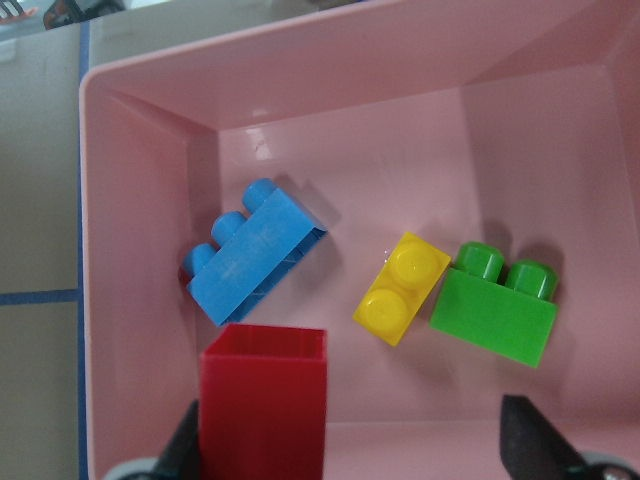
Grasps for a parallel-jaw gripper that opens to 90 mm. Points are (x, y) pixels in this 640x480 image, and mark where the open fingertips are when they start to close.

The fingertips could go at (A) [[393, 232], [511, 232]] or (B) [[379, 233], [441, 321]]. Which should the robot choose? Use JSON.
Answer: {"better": "B", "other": "slips"}

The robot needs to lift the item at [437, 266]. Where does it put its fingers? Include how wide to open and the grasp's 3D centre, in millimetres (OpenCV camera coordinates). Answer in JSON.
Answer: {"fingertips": [[368, 264], [440, 309]], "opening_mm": 52, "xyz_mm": [52, 28, 290]}

